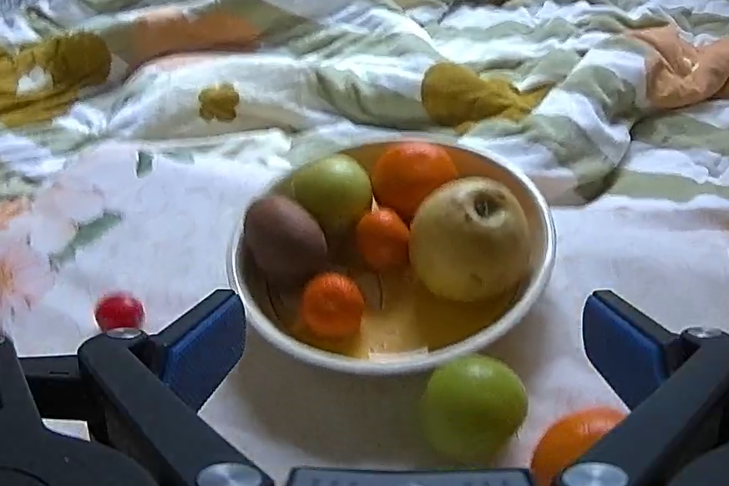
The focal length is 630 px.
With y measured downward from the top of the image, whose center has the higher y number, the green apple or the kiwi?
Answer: the green apple
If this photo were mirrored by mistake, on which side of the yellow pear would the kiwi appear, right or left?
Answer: right
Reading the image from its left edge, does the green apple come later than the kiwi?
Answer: yes
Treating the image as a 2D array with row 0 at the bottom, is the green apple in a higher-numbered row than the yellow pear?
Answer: no
